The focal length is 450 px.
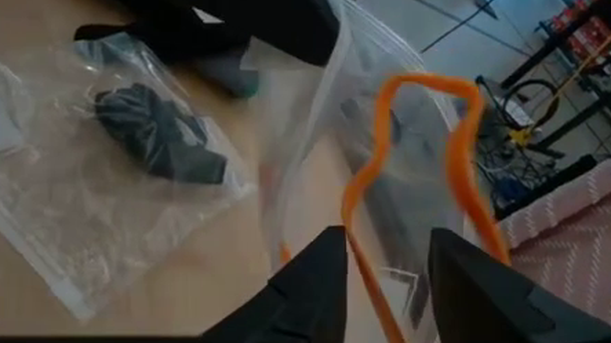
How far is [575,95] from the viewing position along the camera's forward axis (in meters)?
3.410

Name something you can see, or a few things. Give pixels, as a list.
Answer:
- orange rubber band (425,81)

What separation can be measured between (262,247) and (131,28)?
20.8 cm

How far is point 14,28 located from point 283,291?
34.3 centimetres

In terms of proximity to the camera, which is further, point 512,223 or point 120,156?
point 512,223

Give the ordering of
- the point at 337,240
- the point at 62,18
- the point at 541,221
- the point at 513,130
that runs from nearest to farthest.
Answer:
the point at 337,240, the point at 62,18, the point at 541,221, the point at 513,130

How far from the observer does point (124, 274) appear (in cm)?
26.9

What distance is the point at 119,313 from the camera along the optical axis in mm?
257

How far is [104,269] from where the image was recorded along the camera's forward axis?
0.265 metres

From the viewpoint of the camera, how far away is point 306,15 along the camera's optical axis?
11.9 cm

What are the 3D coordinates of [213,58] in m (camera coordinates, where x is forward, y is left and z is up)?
(0.394, 0.079, 0.098)

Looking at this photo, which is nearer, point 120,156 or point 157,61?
point 120,156

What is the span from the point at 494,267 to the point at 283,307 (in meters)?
0.039

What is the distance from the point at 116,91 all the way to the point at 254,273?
0.162 metres

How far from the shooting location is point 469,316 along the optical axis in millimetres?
75

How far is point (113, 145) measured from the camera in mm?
314

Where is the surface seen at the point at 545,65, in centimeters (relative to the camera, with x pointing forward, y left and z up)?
(293.0, -163.7, 72.4)

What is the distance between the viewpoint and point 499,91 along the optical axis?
268.0 centimetres
